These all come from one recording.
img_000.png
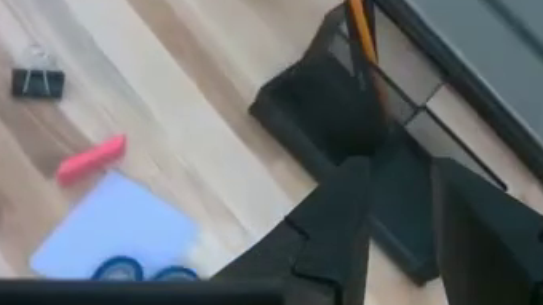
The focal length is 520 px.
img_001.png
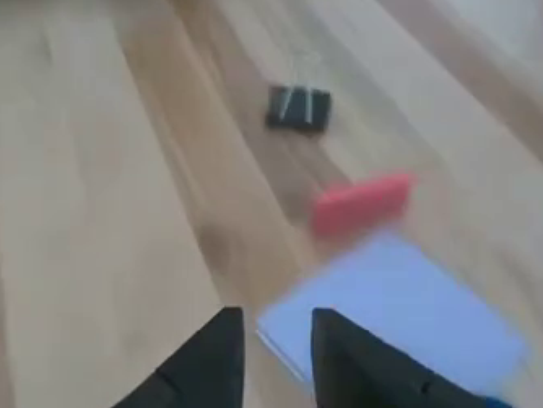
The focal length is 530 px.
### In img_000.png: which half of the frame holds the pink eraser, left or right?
left

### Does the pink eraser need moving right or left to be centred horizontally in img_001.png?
left

